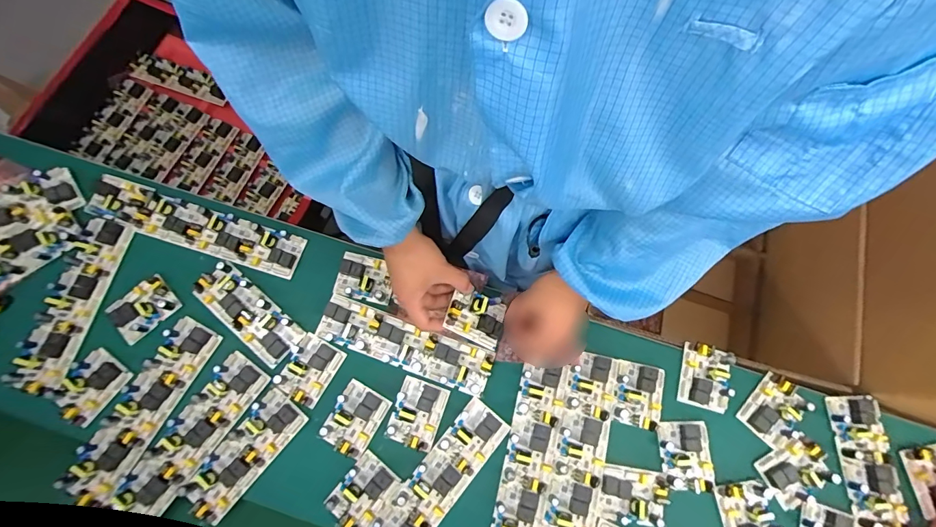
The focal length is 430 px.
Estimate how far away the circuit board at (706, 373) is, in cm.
57.2
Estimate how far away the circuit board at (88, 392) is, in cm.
55.8
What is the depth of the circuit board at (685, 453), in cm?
54.4
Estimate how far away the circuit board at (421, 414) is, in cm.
55.3
